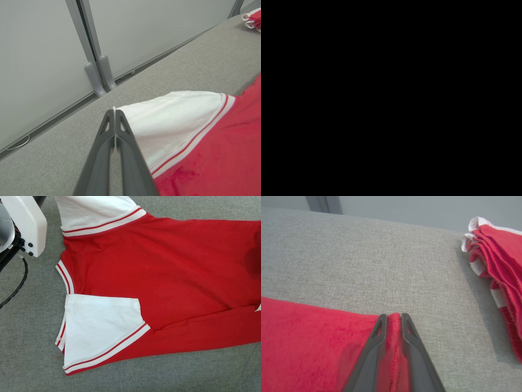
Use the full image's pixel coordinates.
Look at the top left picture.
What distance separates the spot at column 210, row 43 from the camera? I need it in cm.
35.9 centimetres

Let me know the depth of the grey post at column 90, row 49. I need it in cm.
50.4 centimetres

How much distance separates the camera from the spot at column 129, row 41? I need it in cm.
59.7 centimetres

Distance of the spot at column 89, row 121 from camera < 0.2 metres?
nope

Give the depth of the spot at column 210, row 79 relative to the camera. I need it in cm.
27.8 centimetres

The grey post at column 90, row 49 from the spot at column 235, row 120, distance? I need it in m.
0.482 metres

